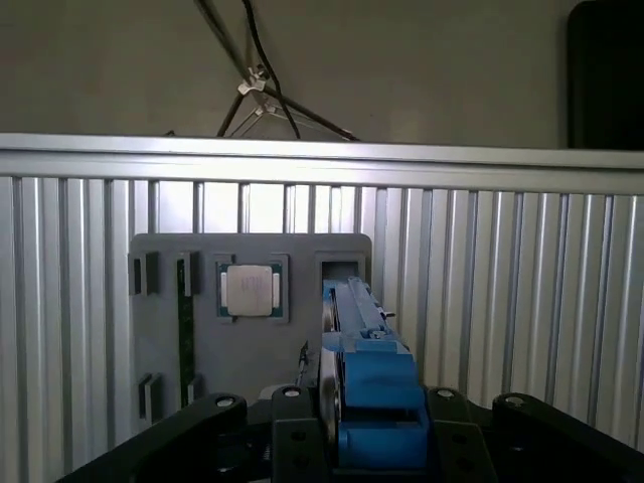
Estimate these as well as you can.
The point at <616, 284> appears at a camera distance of 35.3 cm.
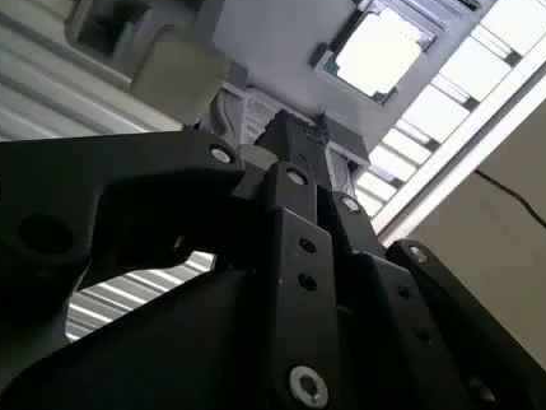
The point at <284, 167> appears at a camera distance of 12.1 cm.
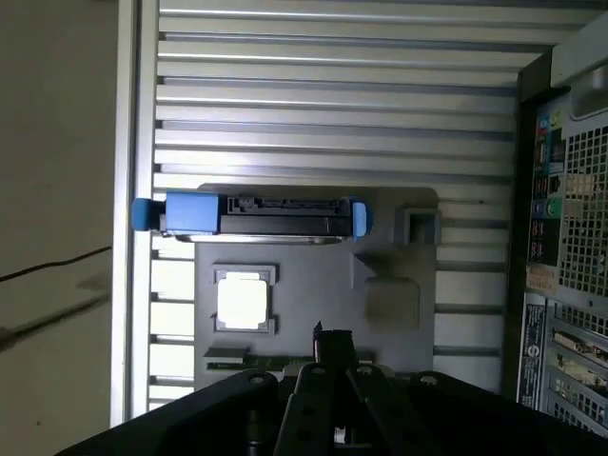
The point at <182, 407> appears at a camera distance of 9.0 cm.
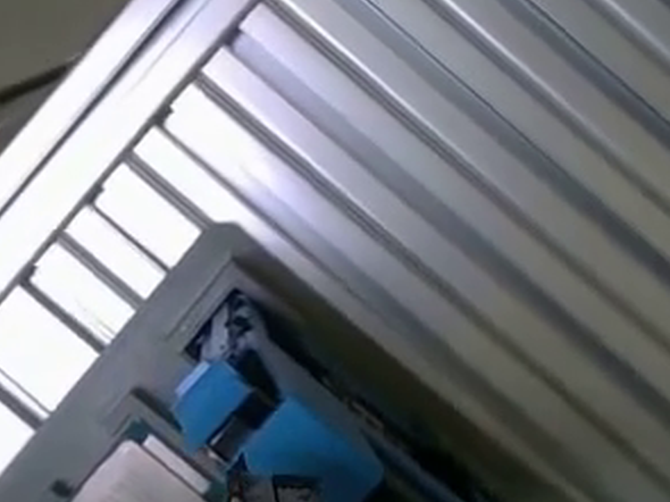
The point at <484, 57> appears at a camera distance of 35.1 cm.
